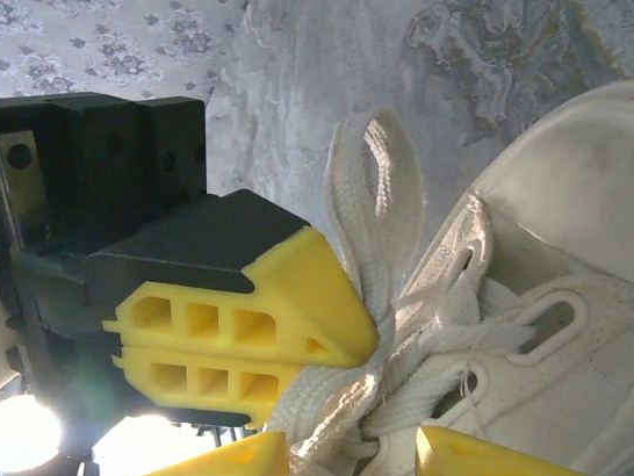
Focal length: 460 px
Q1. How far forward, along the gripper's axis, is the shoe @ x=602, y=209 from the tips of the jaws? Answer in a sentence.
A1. The shoe @ x=602, y=209 is 3.7 centimetres ahead.

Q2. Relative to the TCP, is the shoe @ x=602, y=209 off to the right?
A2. Yes

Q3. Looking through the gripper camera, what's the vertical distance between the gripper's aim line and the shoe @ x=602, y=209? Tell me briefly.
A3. Around 4.0 centimetres up, I think.

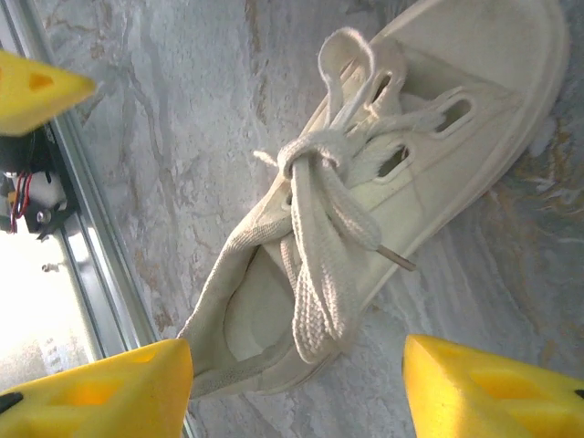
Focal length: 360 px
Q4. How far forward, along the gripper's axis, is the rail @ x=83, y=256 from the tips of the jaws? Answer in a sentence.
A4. The rail @ x=83, y=256 is 22.0 centimetres ahead.

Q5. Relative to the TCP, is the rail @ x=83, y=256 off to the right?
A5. No

